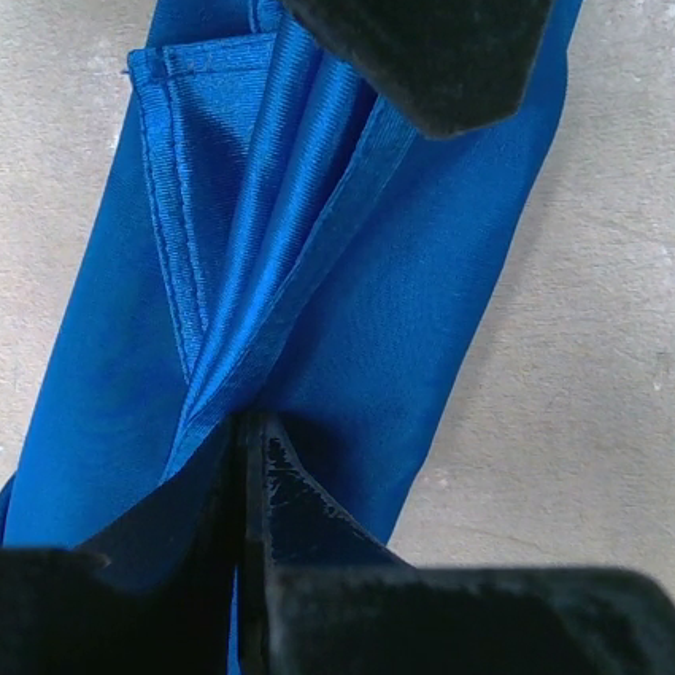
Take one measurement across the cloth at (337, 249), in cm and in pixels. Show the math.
Real size ≈ 8.2 cm
Endpoints: (108, 180), (490, 295)
Size in pixels = √((490 - 108)² + (295 - 180)²) = 399 px
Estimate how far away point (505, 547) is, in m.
0.15
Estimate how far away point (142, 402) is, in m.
0.15
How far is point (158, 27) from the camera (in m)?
0.13
